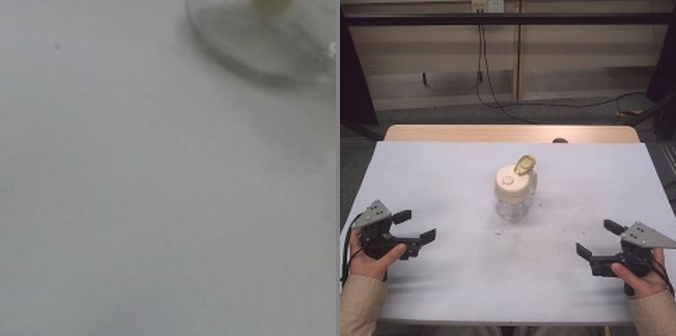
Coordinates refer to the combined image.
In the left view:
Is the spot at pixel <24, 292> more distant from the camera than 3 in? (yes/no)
yes
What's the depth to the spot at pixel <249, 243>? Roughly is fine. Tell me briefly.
8 in, roughly.
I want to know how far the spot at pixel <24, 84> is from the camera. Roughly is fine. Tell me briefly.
Depth: 9 in.
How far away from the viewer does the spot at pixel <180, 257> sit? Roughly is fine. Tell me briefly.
It's 8 in away.
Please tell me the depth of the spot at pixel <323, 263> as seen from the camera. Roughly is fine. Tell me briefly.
Maybe 8 in.
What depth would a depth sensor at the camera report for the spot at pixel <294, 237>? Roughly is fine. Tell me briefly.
Maybe 9 in.
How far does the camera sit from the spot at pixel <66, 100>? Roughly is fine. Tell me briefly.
It's roughly 9 in from the lens.
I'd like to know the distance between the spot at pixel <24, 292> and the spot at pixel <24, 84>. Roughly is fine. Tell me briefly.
Roughly 4 in.
